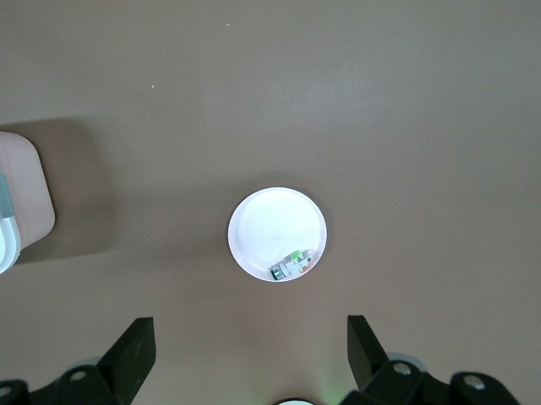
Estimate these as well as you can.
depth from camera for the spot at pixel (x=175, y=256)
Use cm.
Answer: 63.7 cm
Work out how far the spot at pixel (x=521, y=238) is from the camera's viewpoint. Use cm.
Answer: 63.8 cm
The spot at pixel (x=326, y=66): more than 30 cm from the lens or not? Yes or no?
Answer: yes
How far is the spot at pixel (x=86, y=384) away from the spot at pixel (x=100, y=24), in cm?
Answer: 62.6 cm
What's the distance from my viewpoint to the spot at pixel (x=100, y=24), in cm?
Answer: 55.2 cm
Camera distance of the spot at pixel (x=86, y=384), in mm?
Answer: 99 mm
